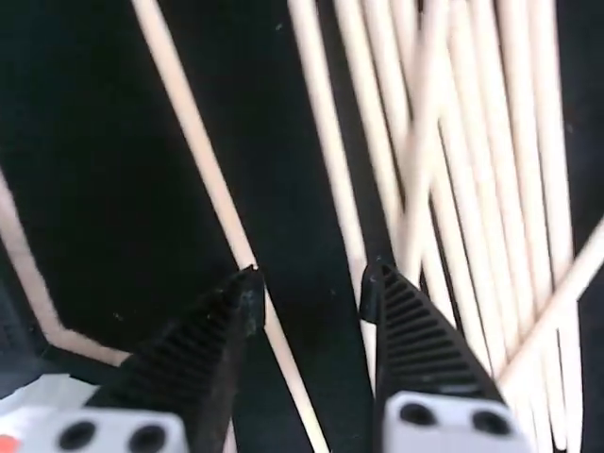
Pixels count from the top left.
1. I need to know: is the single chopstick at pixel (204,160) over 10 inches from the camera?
No
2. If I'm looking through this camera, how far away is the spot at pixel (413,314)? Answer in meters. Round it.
0.11 meters
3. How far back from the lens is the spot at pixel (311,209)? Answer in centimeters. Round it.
13 centimeters
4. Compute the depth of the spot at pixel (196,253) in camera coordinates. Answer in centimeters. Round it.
14 centimeters
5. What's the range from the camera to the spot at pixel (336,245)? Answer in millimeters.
138 millimeters
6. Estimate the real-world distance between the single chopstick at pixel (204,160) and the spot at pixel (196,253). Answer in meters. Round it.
0.03 meters
